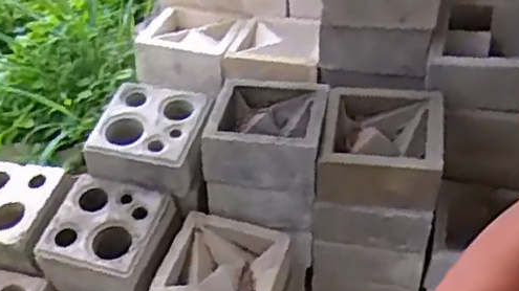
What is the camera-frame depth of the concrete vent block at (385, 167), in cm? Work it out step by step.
Opposite edges: (320, 148), (443, 148)
True span parallel to the image plane: about 22.6 cm
Apparent span = 443 - 320 = 123 px
Focal length: about 680 px
Depth = focal length * true span / apparent span = 680 * 22.6 / 123 = 124.9 cm
